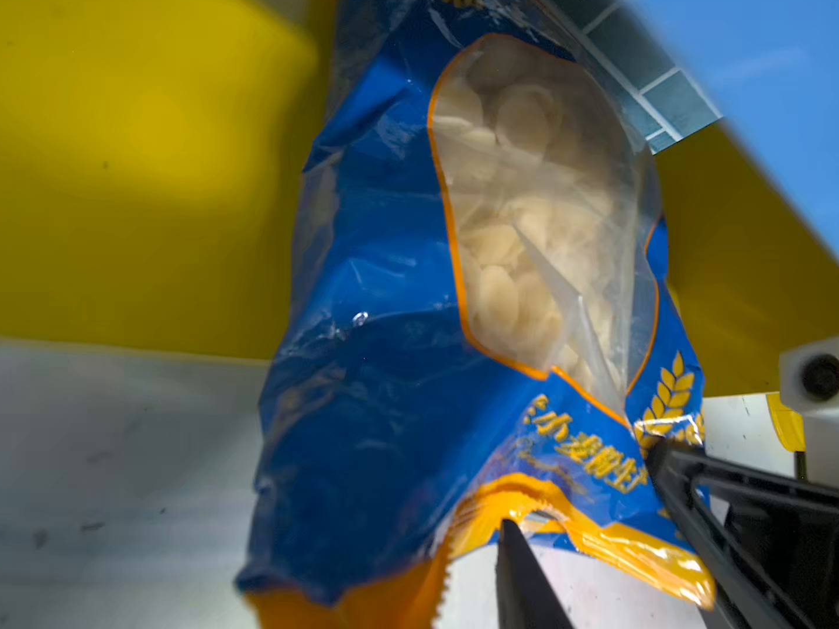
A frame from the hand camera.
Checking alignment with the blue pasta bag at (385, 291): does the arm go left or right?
Left
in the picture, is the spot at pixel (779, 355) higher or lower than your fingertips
Higher
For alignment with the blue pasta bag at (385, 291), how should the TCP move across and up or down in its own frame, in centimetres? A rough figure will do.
1 cm to the left, then 5 cm up
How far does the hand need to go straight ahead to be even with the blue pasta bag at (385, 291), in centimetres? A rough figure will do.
2 cm
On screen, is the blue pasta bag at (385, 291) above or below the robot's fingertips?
Above
